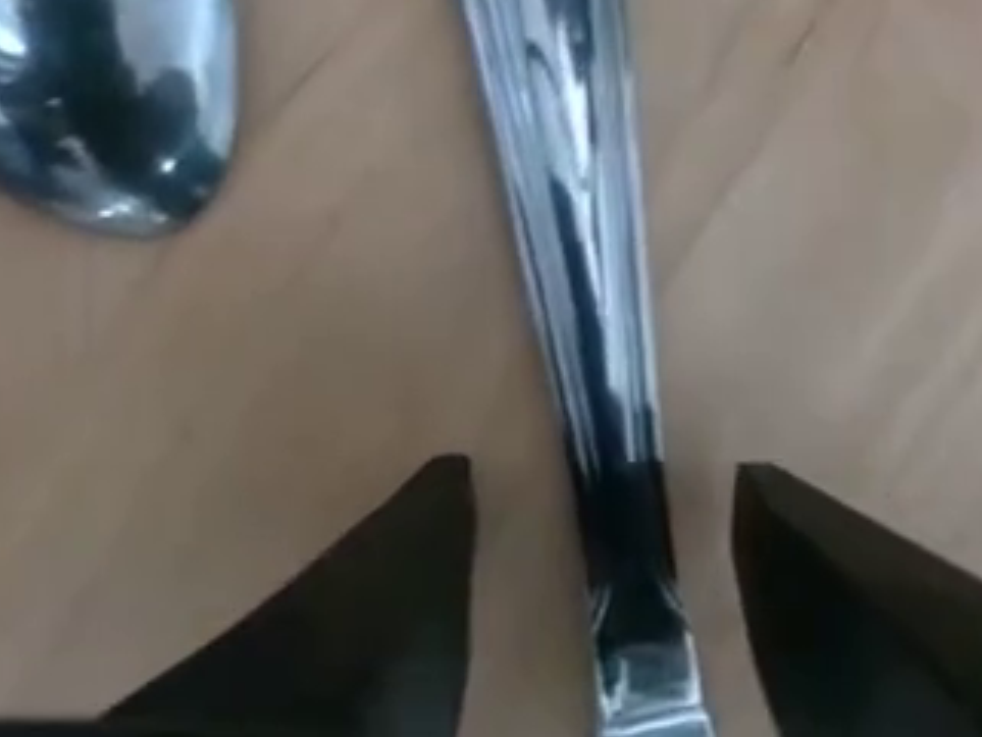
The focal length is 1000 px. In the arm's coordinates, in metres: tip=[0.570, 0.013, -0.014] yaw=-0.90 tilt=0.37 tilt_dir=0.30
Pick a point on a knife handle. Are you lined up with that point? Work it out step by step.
Knife handle: at (564, 142)
Spot straight below the gripper: (589, 501)
Gap right in the picture ~ -0.008 m
Gap up in the picture ~ 0.035 m
Picture right, in the arm's axes = (cos(yaw), sin(yaw)) = (cos(-0.90), sin(-0.90)) = (0.622, -0.783)
Picture up, in the arm's axes = (-sin(yaw), cos(yaw)) = (0.783, 0.622)
Move = gap right * picture right + gap up * picture up = -0.008 * (0.622, -0.783) + 0.035 * (0.783, 0.622) = (0.022, 0.028) m
Goal = tip + move = (0.570, 0.013) + (0.022, 0.028) = (0.592, 0.041) m
Length of the move = sqrt(0.022**2 + 0.028**2) = 0.036 m
Lined up (within 0.02 m)? 0.036 >= 0.02, so no
